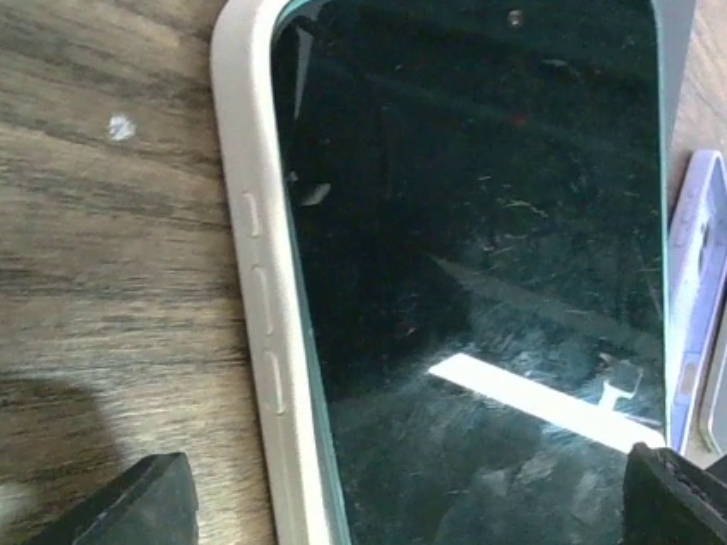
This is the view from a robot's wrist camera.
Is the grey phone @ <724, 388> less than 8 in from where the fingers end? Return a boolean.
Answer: false
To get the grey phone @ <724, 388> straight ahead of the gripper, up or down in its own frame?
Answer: down
